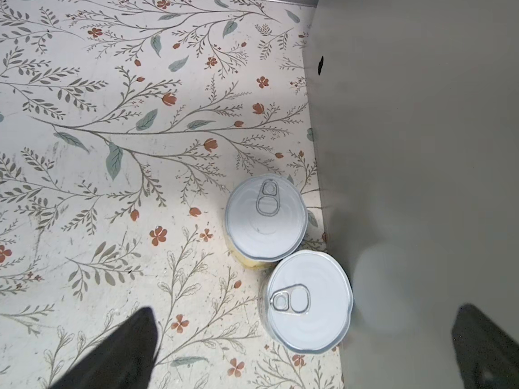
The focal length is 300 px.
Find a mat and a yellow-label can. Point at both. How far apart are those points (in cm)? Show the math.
Mat: pixel (12, 159), depth: about 30.1 cm
Yellow-label can: pixel (265, 215), depth: about 27.4 cm
Gap across the image: about 25.9 cm
Depth gap = 30.1 - 27.4 = 2.7 cm
Distance = sqrt(gap across the image^2 + depth gap^2) = sqrt(25.9^2 + 2.7^2) = 26.0 cm
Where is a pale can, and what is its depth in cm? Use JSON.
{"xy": [310, 301], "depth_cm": 25.3}
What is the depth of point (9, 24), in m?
0.36
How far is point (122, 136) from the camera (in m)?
0.33
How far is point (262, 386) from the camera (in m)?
0.27
